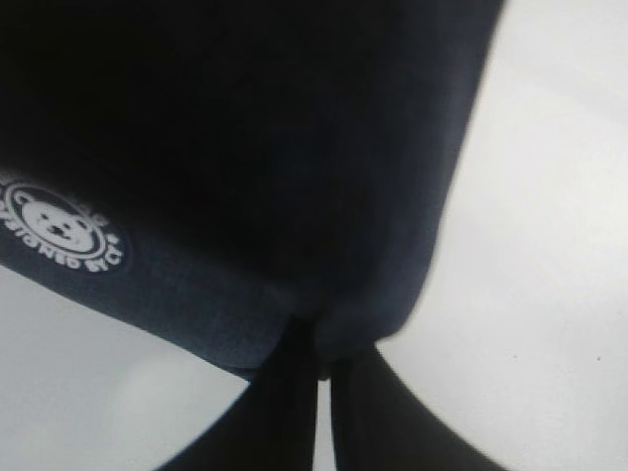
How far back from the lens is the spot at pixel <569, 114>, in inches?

around 10.6 in

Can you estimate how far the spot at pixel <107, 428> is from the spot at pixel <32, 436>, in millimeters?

around 31 mm

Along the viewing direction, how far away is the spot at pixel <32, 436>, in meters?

around 0.218 m

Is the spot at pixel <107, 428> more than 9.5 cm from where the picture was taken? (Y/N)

Y

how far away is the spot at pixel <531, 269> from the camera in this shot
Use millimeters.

around 255 mm

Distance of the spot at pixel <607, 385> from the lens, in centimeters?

around 25.0 cm

